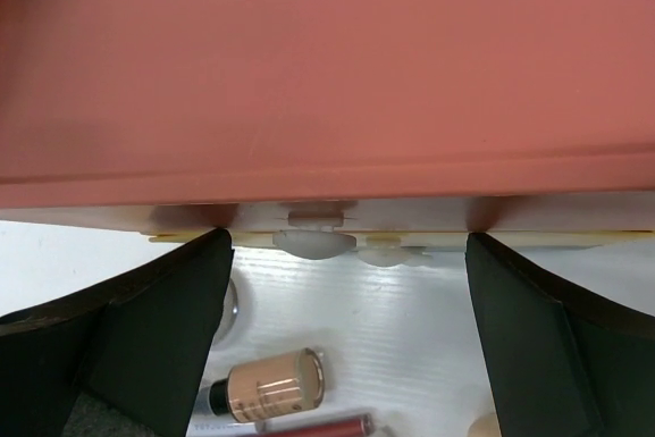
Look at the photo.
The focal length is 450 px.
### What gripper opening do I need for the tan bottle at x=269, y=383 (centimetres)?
3.4 centimetres or so.

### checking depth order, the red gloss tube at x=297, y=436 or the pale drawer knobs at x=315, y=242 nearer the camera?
It's the pale drawer knobs.

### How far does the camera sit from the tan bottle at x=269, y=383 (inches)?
About 10.6 inches.

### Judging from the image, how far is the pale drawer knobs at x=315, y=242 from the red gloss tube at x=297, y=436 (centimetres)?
~19.3 centimetres

